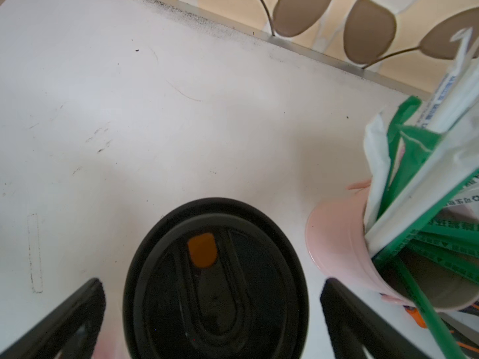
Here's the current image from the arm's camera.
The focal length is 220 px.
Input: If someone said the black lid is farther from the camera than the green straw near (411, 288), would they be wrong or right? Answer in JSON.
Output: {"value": "wrong"}
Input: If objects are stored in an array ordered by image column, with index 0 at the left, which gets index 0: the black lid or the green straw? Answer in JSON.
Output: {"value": "the black lid"}
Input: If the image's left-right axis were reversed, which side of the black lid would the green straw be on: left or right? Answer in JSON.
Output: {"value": "left"}
